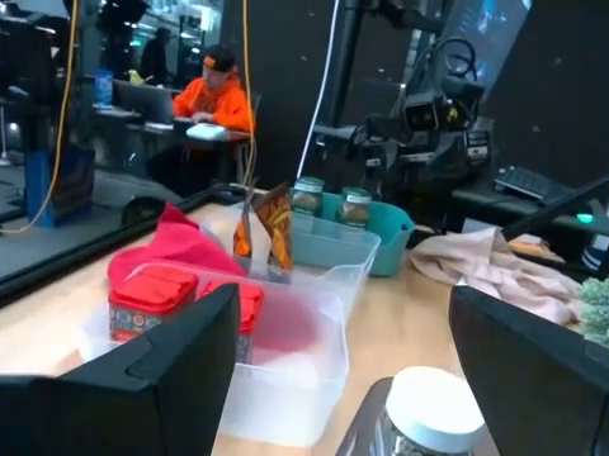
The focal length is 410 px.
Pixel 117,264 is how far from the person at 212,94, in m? 2.09 m
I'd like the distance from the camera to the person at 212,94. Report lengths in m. 2.35 m
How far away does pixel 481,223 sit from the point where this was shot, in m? 1.04 m
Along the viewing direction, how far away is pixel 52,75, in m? 2.04 m
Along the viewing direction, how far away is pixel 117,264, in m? 0.45 m
